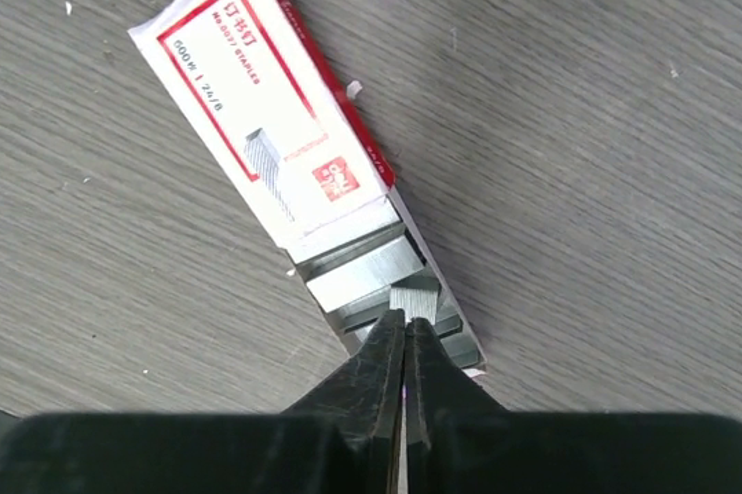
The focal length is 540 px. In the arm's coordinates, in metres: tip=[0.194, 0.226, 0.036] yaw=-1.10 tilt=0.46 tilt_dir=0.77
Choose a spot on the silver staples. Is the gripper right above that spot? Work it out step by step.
Silver staples: pixel (364, 273)
Spot straight below the gripper: (411, 300)
Offset right in the image ≈ -0.014 m
Offset up in the image ≈ 0.009 m
Image right, in the arm's axes = (cos(yaw), sin(yaw)) = (cos(-1.10), sin(-1.10)) = (0.454, -0.891)
Image up, in the arm's axes = (-sin(yaw), cos(yaw)) = (0.891, 0.454)
Move = offset right × image right + offset up × image up = -0.014 × (0.454, -0.891) + 0.009 × (0.891, 0.454) = (0.002, 0.017) m
New position = tip + move = (0.194, 0.226) + (0.002, 0.017) = (0.196, 0.243) m
Length of the move = √(0.002² + 0.017²) = 0.017 m
Lined up (within 0.02 m)? 0.017 < 0.02, so yes
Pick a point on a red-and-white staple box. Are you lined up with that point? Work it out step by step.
Red-and-white staple box: pixel (258, 124)
Spot straight below the gripper: (411, 300)
Offset right in the image ≈ -0.039 m
Offset up in the image ≈ 0.053 m
Image right, in the arm's axes = (cos(yaw), sin(yaw)) = (cos(-1.10), sin(-1.10)) = (0.454, -0.891)
Image up, in the arm's axes = (-sin(yaw), cos(yaw)) = (0.891, 0.454)
Move = offset right × image right + offset up × image up = -0.039 × (0.454, -0.891) + 0.053 × (0.891, 0.454) = (0.030, 0.059) m
New position = tip + move = (0.194, 0.226) + (0.030, 0.059) = (0.224, 0.285) m
Length of the move = √(0.030² + 0.059²) = 0.066 m
Lined up (within 0.02 m)? 0.066 ≥ 0.02, so no
